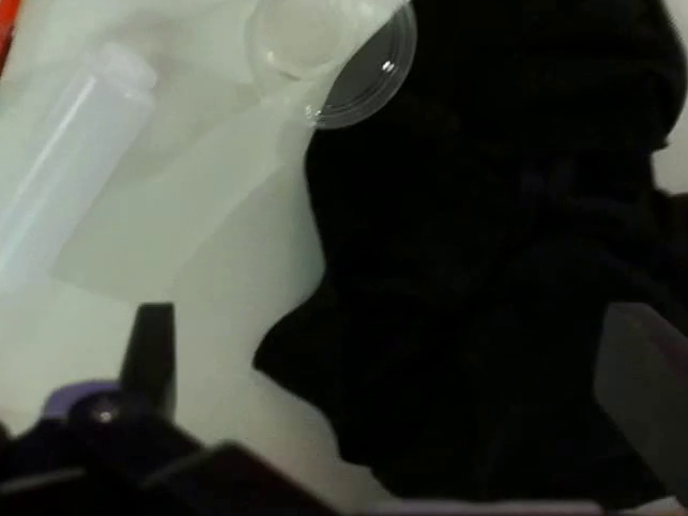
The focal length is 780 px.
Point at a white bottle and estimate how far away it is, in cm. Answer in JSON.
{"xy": [33, 211], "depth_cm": 49.6}
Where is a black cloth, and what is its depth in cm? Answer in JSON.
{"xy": [500, 224], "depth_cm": 51.1}
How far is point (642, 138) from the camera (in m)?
0.494
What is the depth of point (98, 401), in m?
0.116
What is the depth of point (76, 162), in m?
0.490
